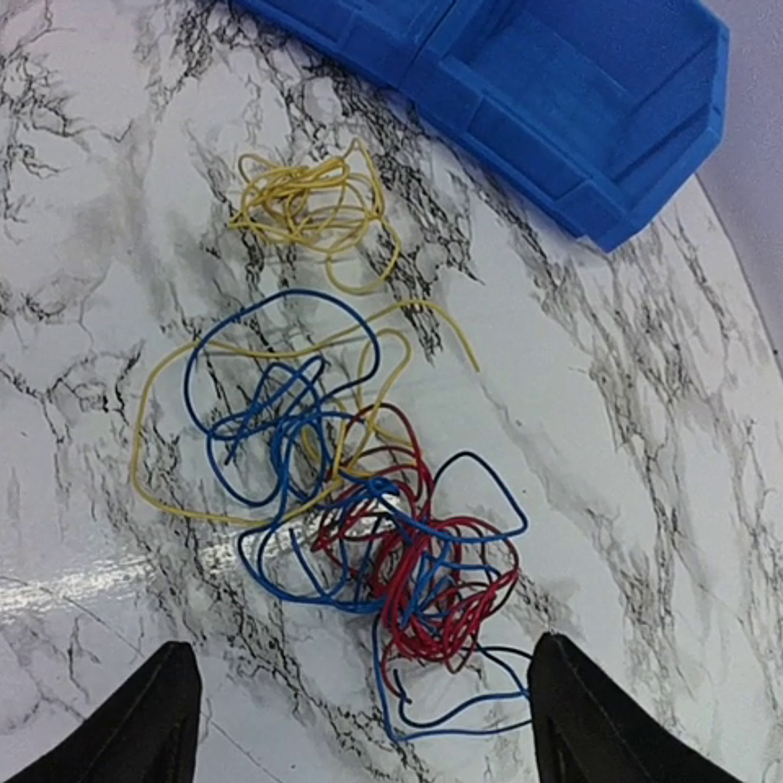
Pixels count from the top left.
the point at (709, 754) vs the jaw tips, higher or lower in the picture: Lower
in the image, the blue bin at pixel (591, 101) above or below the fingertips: Above
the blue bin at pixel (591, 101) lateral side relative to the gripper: Right
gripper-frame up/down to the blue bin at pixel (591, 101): Up 0.12 metres
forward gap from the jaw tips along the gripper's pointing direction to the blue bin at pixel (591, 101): 0.38 metres
